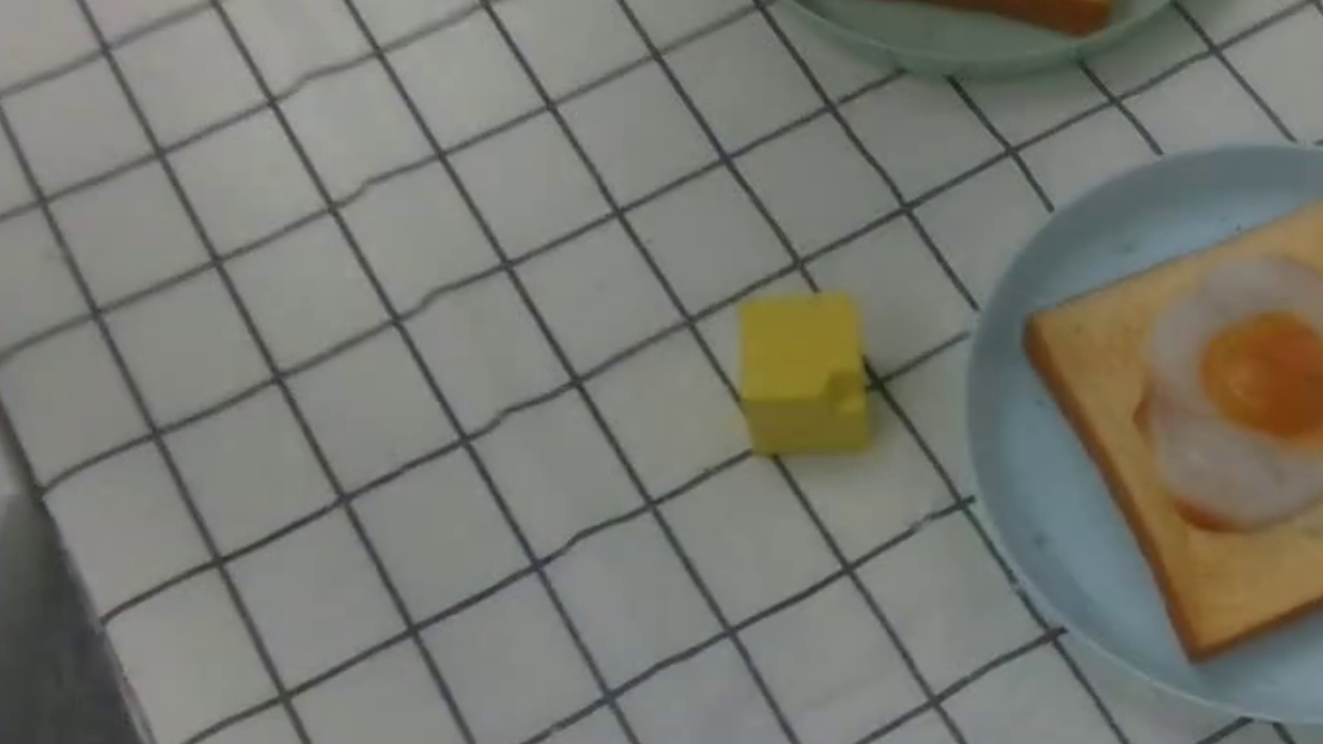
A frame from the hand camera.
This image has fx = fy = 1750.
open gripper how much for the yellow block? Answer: 35 mm.
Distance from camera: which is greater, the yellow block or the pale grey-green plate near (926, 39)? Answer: The pale grey-green plate.
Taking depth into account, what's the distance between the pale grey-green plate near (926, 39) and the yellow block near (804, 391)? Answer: 156 mm.
